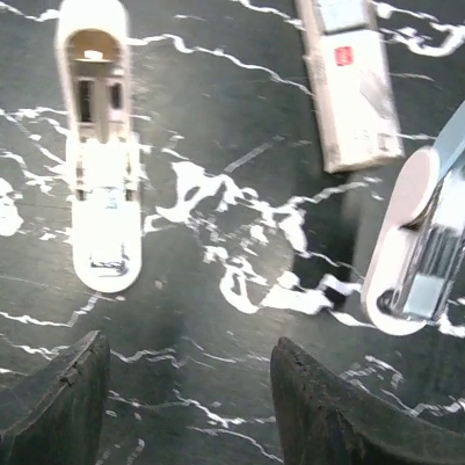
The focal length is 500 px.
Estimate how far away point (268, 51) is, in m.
0.23
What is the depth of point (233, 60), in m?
0.23
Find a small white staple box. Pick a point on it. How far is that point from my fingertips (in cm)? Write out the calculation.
Where the fingertips would meet: at (188, 343), depth ~ 14.9 cm
Small white staple box: at (343, 40), depth ~ 21.2 cm
Forward = object depth - fingertip depth = 21.2 - 14.9 = 6.3 cm
Right of the fingertips ~ 6.5 cm
Down from the fingertips ~ -12.1 cm
Distance = sqrt(forward**2 + right**2 + down**2) = sqrt(6.3**2 + 6.5**2 + (-12.1)**2) = 15.1 cm
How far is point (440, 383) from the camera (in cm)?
24.1
